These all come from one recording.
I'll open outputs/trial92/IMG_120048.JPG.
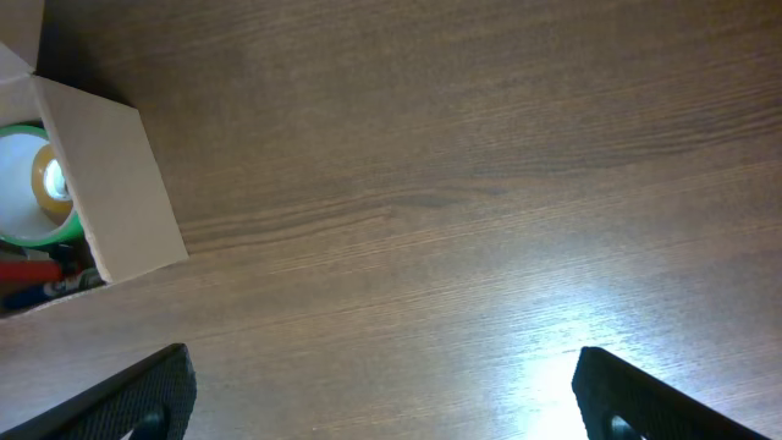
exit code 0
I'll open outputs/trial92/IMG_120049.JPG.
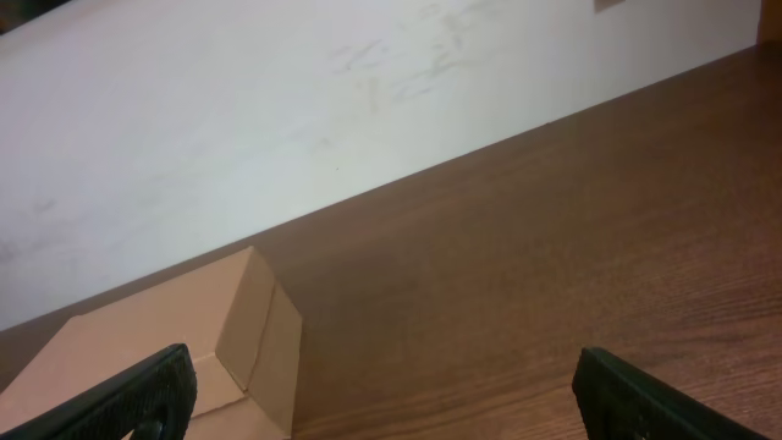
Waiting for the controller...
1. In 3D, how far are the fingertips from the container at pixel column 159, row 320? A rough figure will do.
0.28 metres
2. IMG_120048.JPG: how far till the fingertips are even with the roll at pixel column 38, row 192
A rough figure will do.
0.24 metres
